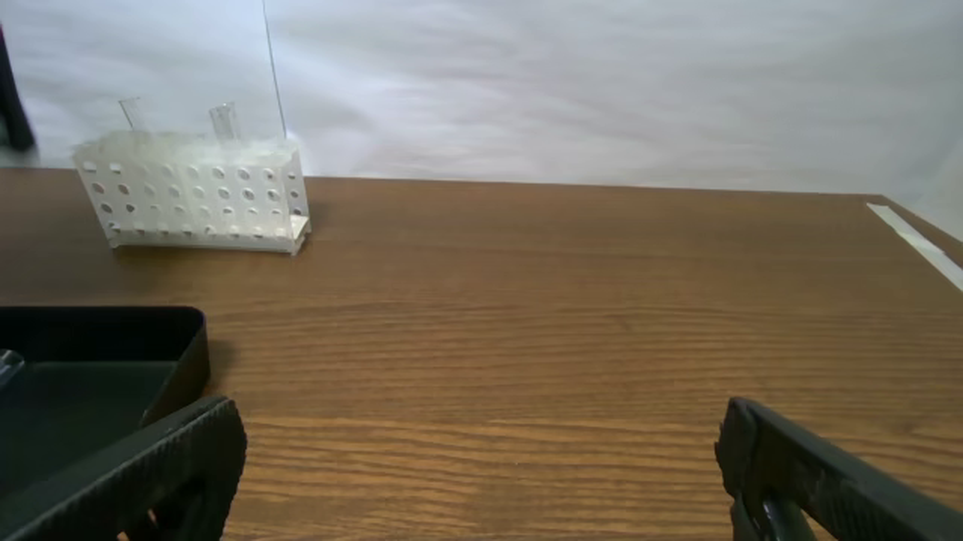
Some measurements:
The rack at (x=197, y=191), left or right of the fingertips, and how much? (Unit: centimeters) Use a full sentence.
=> The off-center distance of the rack at (x=197, y=191) from the gripper centerline is 25.3 centimeters to the left.
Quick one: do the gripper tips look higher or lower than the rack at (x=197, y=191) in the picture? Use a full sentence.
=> The gripper tips are lower in the picture.
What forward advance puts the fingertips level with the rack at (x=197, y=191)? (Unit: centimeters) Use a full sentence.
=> Looking down the gripper's axis, the fingertips are behind the rack at (x=197, y=191) by 33.6 centimeters.
